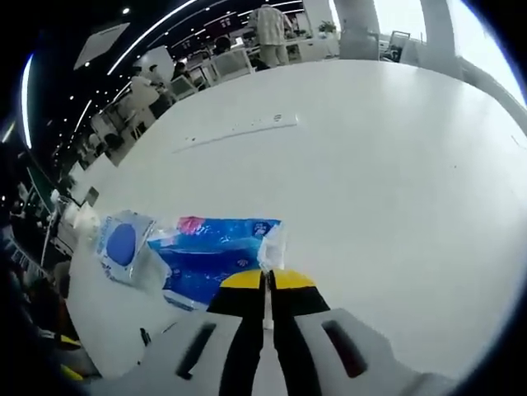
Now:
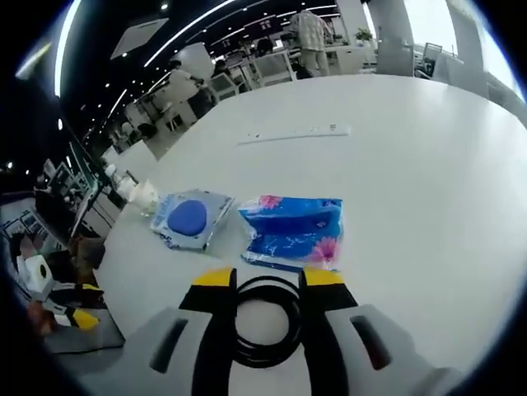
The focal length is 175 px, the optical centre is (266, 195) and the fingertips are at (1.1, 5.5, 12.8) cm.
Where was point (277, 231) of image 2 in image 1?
[192, 267]
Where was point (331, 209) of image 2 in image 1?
[249, 246]
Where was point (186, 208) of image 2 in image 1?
[120, 233]
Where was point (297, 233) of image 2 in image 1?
[216, 272]
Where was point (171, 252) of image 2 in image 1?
[112, 284]
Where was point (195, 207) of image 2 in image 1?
[127, 232]
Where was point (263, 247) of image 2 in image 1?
[180, 285]
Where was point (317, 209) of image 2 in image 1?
[235, 243]
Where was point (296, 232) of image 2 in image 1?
[215, 270]
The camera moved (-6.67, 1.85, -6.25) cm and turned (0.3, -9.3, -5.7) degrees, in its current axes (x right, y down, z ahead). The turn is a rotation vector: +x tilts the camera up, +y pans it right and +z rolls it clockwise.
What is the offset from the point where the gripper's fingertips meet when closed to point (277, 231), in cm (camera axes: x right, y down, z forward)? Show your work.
Same point in image 1: (192, 267)
Lens distortion: too large to triangulate
Depth by eye ≈ 21.9 cm
Right of the camera = (x - centre x) × depth / focal length = (277 - 266) × 21.9 / 175 = 1.4 cm
Down from the camera = (y - centre y) × depth / focal length = (231 - 195) × 21.9 / 175 = 4.5 cm
Offset = (right, down, depth) - fingertips = (1.4, 4.5, 21.9) - (1.1, 5.5, 12.8) = (0.3, -1.0, 9.1) cm
Between the fingers? no
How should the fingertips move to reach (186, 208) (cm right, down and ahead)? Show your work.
Same point in image 1: (120, 233)
Lens distortion: too large to triangulate
Depth by eye ≈ 32.9 cm
Right of the camera ≈ -16.3 cm
Down from the camera ≈ 2.6 cm
Offset = (right, down, depth) - fingertips = (-16.3, 2.6, 32.9) - (1.1, 5.5, 12.8) = (-17.4, -2.9, 20.1) cm
Between the fingers? no
